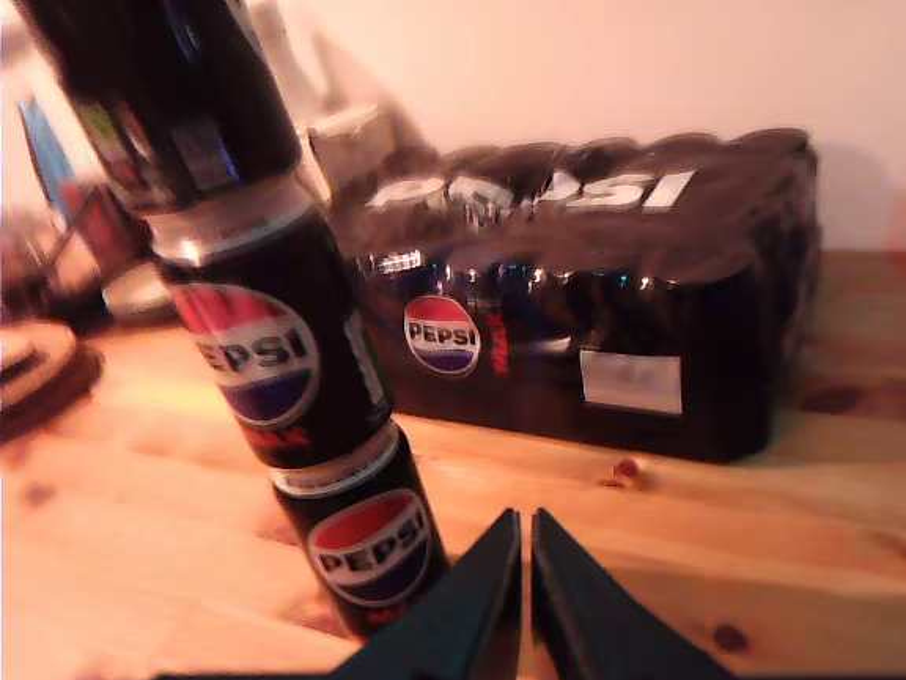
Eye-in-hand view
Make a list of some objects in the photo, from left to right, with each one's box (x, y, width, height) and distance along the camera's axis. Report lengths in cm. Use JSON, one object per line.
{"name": "black pepsi can", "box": [149, 176, 243, 295], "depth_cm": 25.1}
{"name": "black pepsi can", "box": [274, 422, 174, 216], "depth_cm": 31.8}
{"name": "black pepsi multipack", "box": [333, 129, 486, 332], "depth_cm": 38.3}

